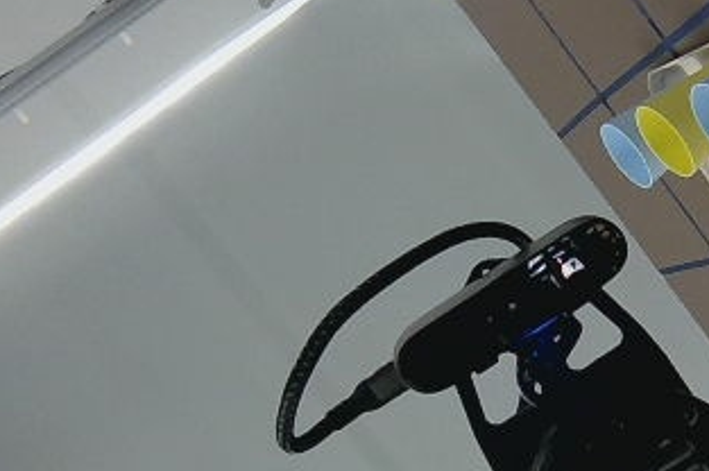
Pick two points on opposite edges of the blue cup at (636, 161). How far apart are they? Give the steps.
True span ≈ 7.6 cm
Edge pixels: (612, 118), (650, 185)
Apparent span = √((650 - 612)² + (185 - 118)²) = 77 px
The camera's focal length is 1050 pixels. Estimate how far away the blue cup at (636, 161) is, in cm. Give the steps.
Distance = focal length · true span / apparent span = 1050 · 7.6 / 77 = 103.6 cm
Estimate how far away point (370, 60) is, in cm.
251.7
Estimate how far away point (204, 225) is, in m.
2.466
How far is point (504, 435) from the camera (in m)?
0.355
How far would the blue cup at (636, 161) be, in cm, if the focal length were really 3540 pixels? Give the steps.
Distance = focal length · true span / apparent span = 3540 · 7.6 / 77 = 349.4 cm
